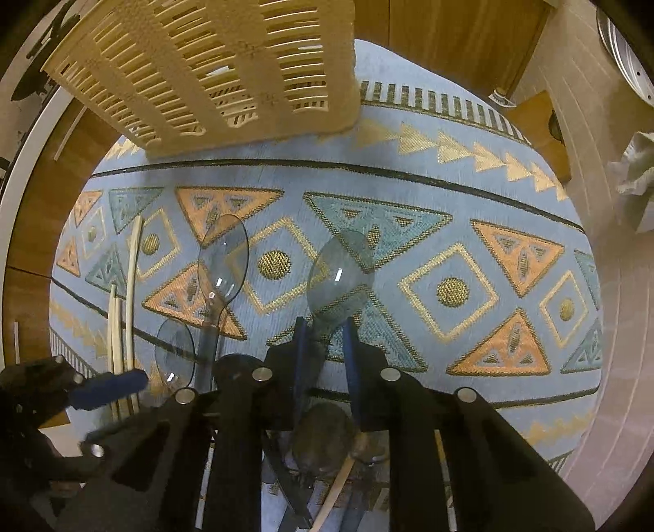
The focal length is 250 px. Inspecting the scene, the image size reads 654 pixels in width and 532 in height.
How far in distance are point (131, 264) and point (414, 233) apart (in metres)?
0.20

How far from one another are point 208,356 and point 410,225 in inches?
5.57

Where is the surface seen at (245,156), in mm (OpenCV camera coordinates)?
(-55, -75, 153)

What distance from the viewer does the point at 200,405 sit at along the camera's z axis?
0.200 ft

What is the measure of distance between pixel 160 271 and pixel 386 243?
5.88 inches

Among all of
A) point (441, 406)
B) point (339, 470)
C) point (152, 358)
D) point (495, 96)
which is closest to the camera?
point (441, 406)

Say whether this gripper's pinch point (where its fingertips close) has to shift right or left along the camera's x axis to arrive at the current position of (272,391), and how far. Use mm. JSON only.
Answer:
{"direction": "left", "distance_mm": 18}

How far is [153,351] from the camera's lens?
0.452 ft

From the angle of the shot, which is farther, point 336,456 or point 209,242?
point 209,242

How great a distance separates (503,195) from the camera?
13.1 cm

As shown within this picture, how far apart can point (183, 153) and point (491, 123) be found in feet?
0.80

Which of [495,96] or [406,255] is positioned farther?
[495,96]

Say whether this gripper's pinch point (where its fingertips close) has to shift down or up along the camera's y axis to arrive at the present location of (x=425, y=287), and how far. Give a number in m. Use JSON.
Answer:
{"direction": "up", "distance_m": 0.025}

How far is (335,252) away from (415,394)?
0.09 meters

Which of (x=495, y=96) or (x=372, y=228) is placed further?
(x=495, y=96)

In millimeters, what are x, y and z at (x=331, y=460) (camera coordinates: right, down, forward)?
(3, 114, 116)

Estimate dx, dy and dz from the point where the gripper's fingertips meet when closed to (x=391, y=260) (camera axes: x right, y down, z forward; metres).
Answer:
(0.034, -0.040, 0.003)

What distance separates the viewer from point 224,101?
116mm

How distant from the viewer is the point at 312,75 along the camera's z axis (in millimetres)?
105

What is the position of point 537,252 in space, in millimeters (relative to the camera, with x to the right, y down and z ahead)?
(140, -9, 123)

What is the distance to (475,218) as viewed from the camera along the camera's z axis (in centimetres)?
13.1

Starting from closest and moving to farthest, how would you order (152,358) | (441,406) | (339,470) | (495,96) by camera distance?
(441,406)
(339,470)
(152,358)
(495,96)

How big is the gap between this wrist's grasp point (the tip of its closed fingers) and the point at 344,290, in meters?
0.03

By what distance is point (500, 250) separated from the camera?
4.97 inches

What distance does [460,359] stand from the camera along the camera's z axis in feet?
0.39

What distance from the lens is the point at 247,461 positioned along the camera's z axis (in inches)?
1.67

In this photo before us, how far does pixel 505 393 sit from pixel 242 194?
0.685 ft
